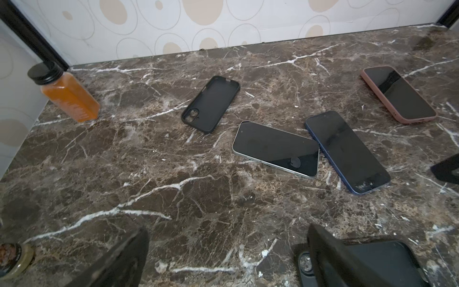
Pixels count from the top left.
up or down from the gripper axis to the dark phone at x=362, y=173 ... Down.
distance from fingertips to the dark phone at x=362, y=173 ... 269 mm.
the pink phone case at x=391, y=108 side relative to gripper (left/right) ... Right.
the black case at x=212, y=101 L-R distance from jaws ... Left: 28 mm.
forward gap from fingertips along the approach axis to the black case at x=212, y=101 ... 295 mm.
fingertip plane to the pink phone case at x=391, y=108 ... 251 mm.
